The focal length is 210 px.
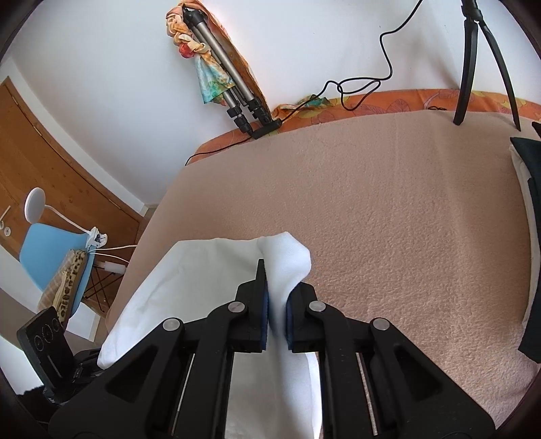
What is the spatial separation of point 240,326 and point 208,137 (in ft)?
1.968

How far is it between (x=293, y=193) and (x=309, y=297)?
0.182 metres

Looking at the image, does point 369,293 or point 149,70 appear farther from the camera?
point 149,70

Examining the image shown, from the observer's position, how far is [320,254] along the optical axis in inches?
7.52

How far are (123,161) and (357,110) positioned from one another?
119.5 centimetres

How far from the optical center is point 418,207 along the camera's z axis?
16.1 centimetres

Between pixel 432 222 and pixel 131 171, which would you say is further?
pixel 131 171

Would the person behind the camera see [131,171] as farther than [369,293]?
Yes

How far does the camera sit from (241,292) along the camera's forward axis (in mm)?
89

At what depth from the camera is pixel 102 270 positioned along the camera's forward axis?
0.699m

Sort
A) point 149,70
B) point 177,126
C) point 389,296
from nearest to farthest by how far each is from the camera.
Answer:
point 389,296 → point 149,70 → point 177,126

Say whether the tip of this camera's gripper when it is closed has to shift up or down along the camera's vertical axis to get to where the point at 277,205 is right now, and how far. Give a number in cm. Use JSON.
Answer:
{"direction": "up", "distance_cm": 4.7}

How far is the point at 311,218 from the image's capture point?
22.1 cm

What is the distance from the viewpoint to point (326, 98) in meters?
0.358

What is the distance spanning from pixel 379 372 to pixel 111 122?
1.035m

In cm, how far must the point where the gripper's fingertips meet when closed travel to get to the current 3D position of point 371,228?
10.6

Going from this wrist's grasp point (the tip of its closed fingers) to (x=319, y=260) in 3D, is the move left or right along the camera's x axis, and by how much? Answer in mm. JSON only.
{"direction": "right", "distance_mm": 44}

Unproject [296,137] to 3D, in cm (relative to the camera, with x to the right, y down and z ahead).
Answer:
(4.1, -12.6, 32.8)

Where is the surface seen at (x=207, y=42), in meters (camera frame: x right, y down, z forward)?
(-0.112, -0.303, 0.263)

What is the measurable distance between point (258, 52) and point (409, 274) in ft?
1.373

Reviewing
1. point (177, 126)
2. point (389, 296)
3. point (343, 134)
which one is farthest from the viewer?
point (177, 126)

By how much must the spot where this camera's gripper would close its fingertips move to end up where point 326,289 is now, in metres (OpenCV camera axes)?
(0.047, 0.029, 0.038)

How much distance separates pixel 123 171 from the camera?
108.1 centimetres

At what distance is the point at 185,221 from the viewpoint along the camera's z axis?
1.204 feet

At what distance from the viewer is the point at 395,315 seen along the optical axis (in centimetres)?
12.4

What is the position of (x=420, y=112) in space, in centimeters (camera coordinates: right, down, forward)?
(21.9, -14.7, 21.9)

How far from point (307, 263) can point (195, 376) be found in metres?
0.082
